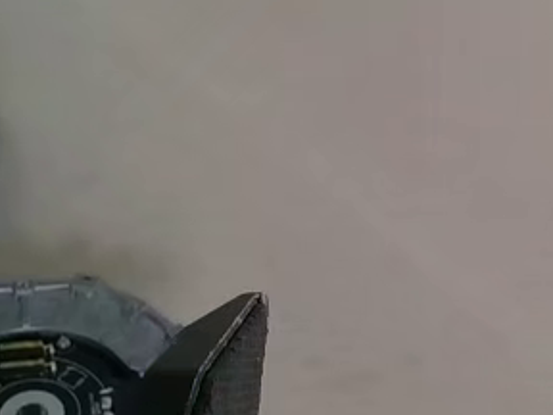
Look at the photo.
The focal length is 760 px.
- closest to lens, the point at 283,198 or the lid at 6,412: The lid at 6,412
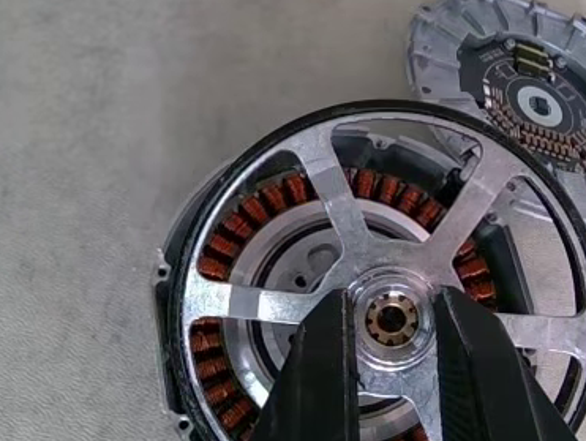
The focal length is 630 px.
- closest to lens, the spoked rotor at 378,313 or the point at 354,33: The spoked rotor at 378,313
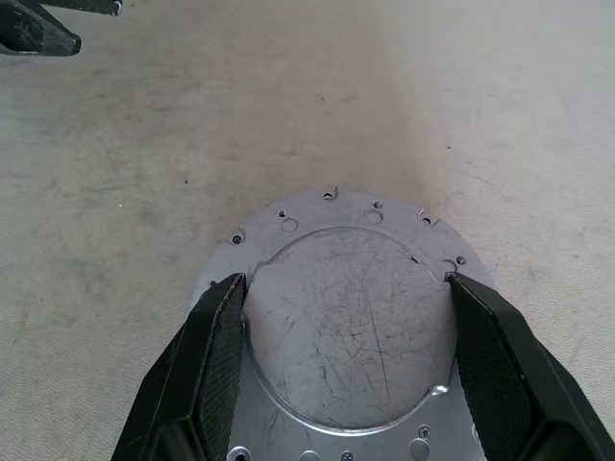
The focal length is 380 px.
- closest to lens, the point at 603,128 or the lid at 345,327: The lid at 345,327
